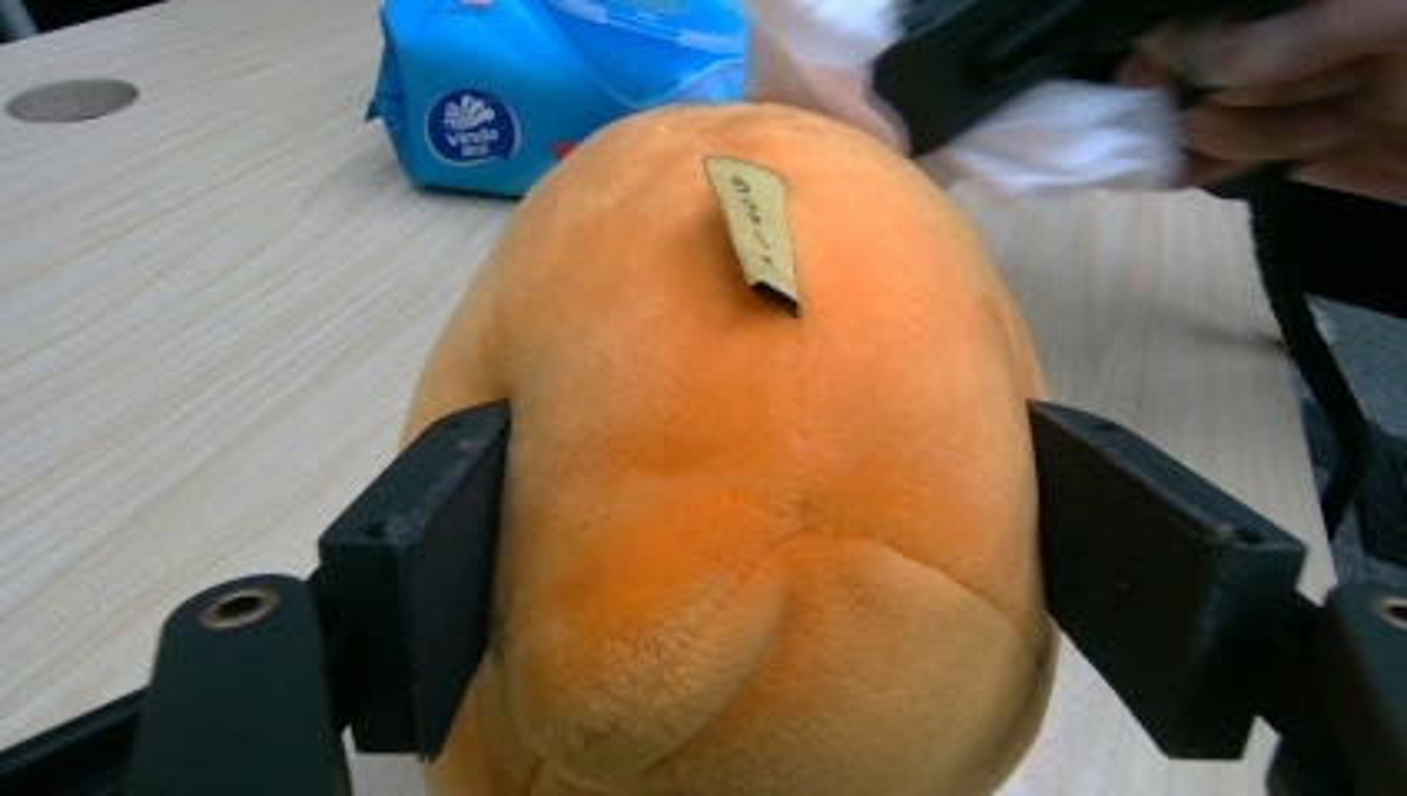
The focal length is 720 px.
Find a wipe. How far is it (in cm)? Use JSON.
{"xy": [1063, 140], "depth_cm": 12.8}
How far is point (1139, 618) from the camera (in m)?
0.072
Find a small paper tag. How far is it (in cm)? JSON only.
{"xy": [754, 227], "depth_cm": 7.6}
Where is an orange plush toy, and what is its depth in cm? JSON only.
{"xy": [748, 462], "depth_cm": 7.0}
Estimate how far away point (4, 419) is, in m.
0.197
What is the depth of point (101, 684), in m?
0.150
